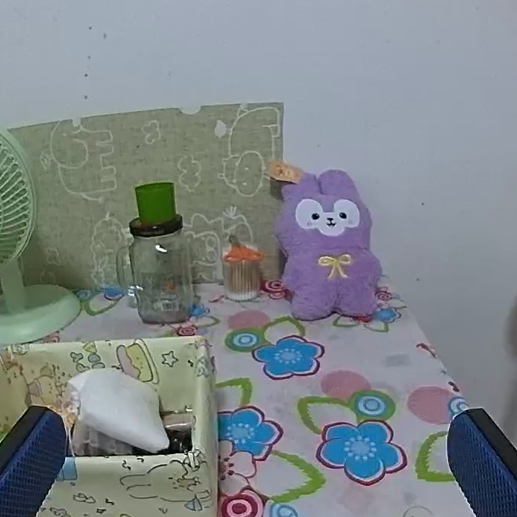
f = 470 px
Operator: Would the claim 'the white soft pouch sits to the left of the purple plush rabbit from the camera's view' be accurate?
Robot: Yes.
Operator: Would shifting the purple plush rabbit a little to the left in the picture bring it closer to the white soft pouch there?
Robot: Yes.
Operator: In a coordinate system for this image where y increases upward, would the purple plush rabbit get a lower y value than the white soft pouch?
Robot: No.
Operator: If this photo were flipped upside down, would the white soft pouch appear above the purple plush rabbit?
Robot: Yes.
